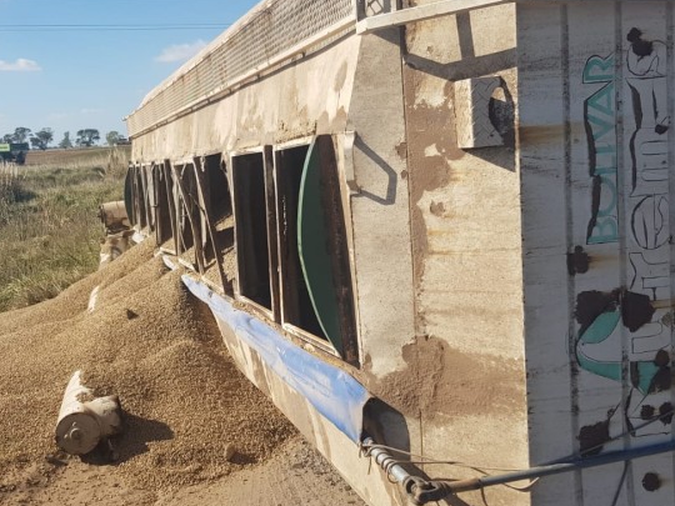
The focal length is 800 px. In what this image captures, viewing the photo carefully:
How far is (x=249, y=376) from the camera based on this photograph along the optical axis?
6473mm

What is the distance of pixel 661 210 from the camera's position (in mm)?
3468

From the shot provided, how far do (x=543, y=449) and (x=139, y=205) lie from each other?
1084cm

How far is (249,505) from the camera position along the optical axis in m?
5.11

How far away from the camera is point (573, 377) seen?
3.44 m

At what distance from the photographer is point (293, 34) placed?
4.86 meters

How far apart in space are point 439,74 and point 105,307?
20.0ft

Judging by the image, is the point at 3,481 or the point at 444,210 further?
the point at 3,481

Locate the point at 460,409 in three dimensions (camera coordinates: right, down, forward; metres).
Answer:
(0.55, 0.70, 3.61)

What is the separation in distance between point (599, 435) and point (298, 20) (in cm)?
286

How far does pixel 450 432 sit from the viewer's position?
12.0 ft

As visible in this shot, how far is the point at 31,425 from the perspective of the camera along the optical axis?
22.2 feet

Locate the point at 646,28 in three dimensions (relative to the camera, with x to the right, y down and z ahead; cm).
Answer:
(127, -93, 339)

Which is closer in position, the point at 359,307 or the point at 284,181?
the point at 359,307

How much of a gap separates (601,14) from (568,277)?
108 centimetres

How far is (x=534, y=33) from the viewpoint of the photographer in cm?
326

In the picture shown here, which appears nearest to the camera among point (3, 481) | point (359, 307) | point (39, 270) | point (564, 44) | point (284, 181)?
point (564, 44)

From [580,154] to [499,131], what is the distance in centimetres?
35

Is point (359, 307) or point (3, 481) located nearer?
point (359, 307)

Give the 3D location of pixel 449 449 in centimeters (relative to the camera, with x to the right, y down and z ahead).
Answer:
(51, 90, 370)

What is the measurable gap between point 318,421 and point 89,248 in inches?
534

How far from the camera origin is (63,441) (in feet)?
20.0

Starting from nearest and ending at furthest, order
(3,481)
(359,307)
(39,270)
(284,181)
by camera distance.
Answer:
(359,307)
(284,181)
(3,481)
(39,270)
